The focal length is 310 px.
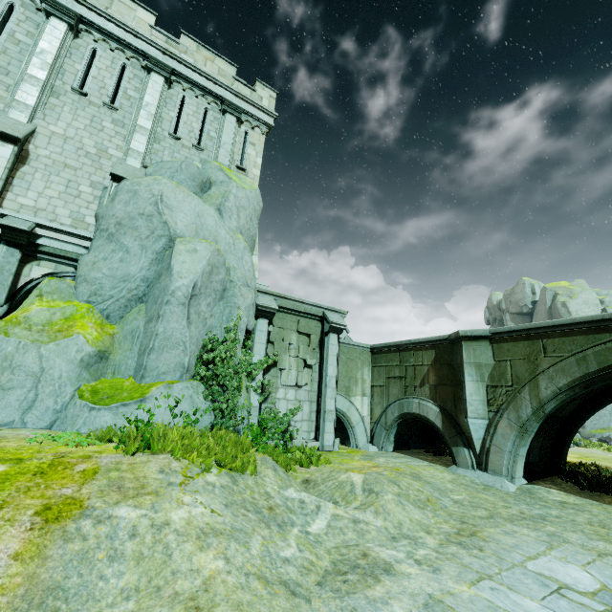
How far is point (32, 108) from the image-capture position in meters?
9.76

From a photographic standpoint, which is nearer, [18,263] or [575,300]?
[18,263]

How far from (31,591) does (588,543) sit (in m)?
8.50

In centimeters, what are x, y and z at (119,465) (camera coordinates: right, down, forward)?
(-278, 236, 454)

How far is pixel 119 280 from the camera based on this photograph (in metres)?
8.98

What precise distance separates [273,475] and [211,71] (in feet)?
54.0

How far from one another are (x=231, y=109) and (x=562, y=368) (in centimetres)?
1598

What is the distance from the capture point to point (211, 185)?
1194 cm

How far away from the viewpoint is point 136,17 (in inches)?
488

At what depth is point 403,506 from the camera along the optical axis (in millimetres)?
6117

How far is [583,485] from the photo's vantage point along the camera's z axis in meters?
9.67

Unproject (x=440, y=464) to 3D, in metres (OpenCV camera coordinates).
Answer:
(5.13, 6.04, 11.68)

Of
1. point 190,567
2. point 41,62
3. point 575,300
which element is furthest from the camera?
point 575,300

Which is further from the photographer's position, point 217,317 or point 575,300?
point 575,300

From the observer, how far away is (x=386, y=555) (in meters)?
4.70

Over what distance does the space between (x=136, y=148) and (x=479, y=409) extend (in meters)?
15.4

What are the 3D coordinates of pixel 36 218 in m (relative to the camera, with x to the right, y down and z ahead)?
(-8.02, -2.61, 9.12)

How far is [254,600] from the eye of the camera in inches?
124

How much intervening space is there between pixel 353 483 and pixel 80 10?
1808cm

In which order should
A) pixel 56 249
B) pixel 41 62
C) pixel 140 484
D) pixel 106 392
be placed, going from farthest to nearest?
pixel 41 62 → pixel 56 249 → pixel 106 392 → pixel 140 484

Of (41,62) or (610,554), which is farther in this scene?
(41,62)

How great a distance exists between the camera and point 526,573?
448 cm

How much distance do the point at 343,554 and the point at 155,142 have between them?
554 inches
